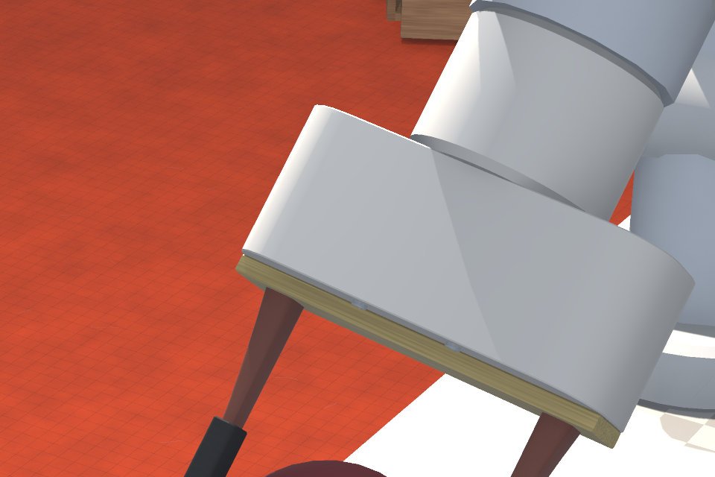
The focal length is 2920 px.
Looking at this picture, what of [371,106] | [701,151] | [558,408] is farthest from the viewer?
[371,106]

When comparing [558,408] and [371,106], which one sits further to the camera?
[371,106]

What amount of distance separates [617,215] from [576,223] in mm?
2311

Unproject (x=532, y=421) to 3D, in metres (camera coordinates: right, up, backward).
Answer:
(0.081, -0.085, -1.361)

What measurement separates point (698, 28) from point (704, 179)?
0.450 metres

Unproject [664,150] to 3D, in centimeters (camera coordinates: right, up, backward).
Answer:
(14.2, 4.0, -134.9)

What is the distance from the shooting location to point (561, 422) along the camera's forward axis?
87.5 cm

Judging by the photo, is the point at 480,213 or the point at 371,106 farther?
the point at 371,106

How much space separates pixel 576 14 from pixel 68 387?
1934mm

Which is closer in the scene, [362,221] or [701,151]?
[362,221]

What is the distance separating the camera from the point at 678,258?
1.369 metres

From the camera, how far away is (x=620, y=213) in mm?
3174

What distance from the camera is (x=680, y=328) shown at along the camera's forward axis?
137.6 cm

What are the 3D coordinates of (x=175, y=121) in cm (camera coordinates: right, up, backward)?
(-20.9, 13.5, -335.4)

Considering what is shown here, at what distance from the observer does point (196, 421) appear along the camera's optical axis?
2.725m

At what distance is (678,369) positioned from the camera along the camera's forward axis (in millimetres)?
1363

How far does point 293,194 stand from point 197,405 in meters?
1.861

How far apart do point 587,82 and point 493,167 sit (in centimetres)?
3.8

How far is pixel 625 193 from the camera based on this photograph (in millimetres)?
3222

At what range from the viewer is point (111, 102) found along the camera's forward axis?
3395 mm

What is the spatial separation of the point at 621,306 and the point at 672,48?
0.284 ft

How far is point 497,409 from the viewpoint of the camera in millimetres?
1370

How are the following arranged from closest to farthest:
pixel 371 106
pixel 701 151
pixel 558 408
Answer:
pixel 558 408 < pixel 701 151 < pixel 371 106
